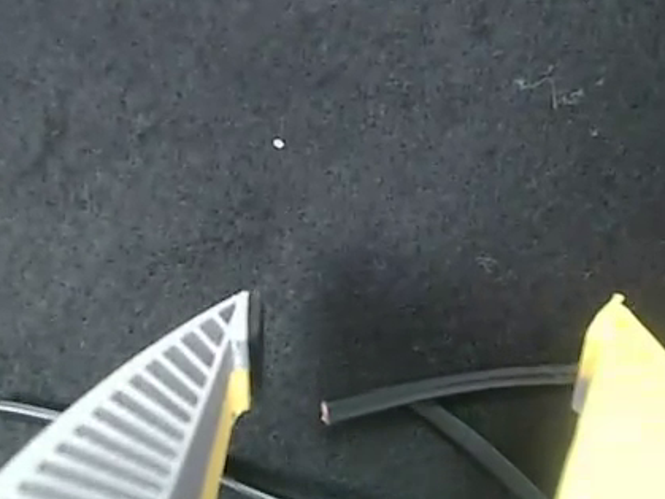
[request] what depth is the spot at pixel (189, 183) at
(in metres) Answer in JSON.
[reply] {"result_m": 0.146}
[request] If I'm looking through this camera, how far away is the spot at pixel (597, 16)? (in metres) Answer in JSON.
[reply] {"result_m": 0.147}
[request] What is the distance between the spot at pixel (459, 161) and the spot at pixel (189, 183), measured point to point? (in metres) Answer in JSON.
[reply] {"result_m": 0.056}
[request] Give the depth of the spot at pixel (237, 75) relative to the camera. (in metres) Answer in JSON.
[reply] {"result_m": 0.144}
[request] I want to know how far the spot at pixel (664, 16) is from the camera. (in metres) Answer in JSON.
[reply] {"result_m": 0.148}
[request] At what distance from the camera does the spot at pixel (289, 431) appear? (in metres) Answer in JSON.
[reply] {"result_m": 0.155}
[request] The spot at pixel (32, 269) — depth? (in metres) Answer in JSON.
[reply] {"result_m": 0.147}
